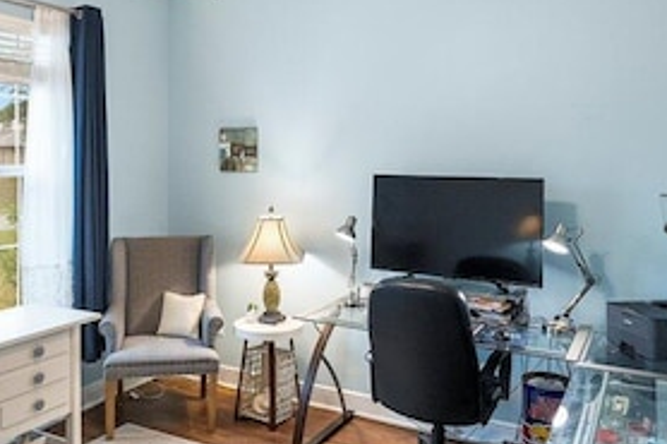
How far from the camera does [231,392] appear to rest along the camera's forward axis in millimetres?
4094

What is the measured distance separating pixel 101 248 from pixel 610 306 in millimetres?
2727

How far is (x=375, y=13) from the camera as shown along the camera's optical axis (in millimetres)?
3515

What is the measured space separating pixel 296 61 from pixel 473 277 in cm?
171

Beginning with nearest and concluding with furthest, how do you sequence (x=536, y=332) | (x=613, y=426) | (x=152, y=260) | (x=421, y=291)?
(x=613, y=426), (x=421, y=291), (x=536, y=332), (x=152, y=260)

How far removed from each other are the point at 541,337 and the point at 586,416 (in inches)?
50.2

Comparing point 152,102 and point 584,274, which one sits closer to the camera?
point 584,274

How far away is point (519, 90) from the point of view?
322 cm

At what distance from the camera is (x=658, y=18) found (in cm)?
290

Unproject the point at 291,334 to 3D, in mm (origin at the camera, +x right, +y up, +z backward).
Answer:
(-253, -625, -3612)

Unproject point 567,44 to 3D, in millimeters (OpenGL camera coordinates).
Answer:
(1189, 923, -3090)

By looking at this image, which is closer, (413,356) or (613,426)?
(613,426)

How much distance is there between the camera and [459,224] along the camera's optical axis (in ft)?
10.5

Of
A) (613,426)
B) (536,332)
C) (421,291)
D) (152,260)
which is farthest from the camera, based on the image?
(152,260)

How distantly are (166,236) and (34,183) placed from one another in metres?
0.97

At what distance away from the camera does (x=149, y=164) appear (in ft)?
13.6

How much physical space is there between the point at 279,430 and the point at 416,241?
1.31 m

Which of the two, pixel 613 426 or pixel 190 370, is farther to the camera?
pixel 190 370

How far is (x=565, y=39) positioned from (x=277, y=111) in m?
1.75

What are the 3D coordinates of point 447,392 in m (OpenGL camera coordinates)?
(0.47, -0.69, -2.70)

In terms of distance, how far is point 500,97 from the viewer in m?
3.27

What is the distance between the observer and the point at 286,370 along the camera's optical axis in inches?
147

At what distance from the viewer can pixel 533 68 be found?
318 cm
